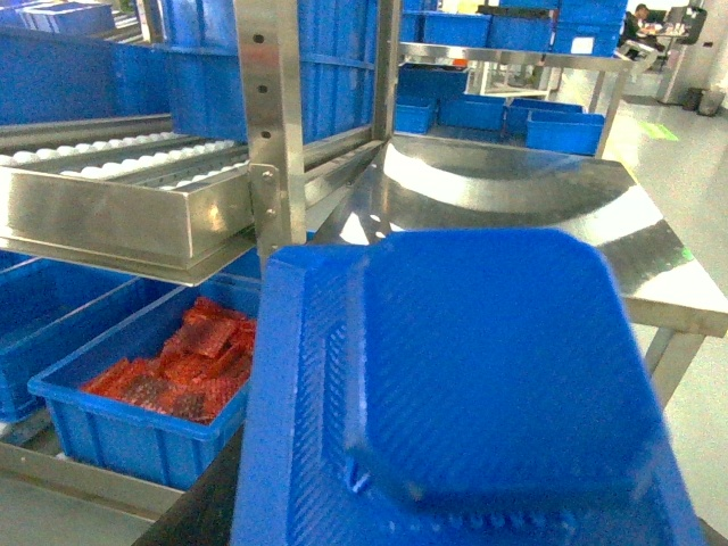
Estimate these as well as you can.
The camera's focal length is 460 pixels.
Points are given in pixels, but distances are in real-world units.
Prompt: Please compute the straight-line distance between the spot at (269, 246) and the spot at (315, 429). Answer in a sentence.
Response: Taking depth into account, the spot at (269, 246) and the spot at (315, 429) are 0.558 m apart.

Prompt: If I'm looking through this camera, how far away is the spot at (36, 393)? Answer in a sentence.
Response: The distance from the camera to the spot at (36, 393) is 0.748 m.

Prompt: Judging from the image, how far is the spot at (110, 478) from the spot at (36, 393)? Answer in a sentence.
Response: The direct distance between the spot at (110, 478) and the spot at (36, 393) works out to 0.188 m.

